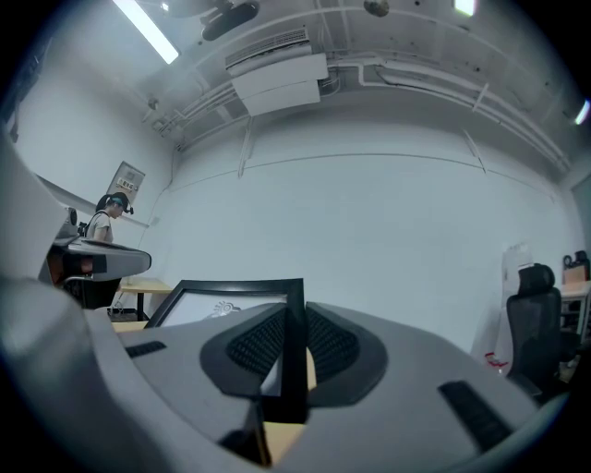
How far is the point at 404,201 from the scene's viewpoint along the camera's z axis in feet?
2.459

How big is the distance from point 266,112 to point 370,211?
1415 millimetres

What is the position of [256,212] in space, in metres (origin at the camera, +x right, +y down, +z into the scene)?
(-0.300, -0.182, 1.018)

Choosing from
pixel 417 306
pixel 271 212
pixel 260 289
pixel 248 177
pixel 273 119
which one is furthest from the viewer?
pixel 273 119

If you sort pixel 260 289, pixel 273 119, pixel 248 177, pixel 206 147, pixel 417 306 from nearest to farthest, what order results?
pixel 260 289 < pixel 417 306 < pixel 248 177 < pixel 273 119 < pixel 206 147

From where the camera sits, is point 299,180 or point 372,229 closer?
point 372,229

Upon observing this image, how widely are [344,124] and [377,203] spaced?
2.889 ft

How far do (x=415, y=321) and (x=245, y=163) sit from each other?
1779 millimetres

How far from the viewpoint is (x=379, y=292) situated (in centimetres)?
66.5

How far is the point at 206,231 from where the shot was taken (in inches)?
43.97

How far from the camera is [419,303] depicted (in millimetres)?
580

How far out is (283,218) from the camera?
3.086 feet

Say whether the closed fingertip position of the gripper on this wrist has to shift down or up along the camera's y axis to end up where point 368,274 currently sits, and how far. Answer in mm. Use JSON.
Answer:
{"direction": "down", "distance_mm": 160}

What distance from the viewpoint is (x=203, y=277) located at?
0.993 metres

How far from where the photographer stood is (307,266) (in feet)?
2.659

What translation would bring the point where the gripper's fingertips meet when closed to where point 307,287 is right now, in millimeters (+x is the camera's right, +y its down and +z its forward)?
(69, 243, 668)

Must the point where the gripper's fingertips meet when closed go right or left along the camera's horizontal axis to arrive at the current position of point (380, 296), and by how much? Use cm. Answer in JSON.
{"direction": "right", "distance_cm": 46.6}

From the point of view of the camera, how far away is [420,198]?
723mm

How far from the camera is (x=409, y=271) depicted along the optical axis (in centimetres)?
64.6

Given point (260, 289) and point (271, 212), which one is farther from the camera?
point (271, 212)

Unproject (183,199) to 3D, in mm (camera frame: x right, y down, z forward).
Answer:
(-1359, -449, 1389)

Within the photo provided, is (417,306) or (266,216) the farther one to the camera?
(266,216)

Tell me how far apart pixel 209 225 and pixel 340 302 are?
118.8cm

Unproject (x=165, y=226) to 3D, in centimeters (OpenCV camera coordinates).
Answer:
(-162.5, -11.9, 136.9)

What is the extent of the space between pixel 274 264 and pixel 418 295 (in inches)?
34.30

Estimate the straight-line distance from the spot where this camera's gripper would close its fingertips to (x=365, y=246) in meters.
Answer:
0.761

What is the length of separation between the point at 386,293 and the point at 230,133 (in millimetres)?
2311
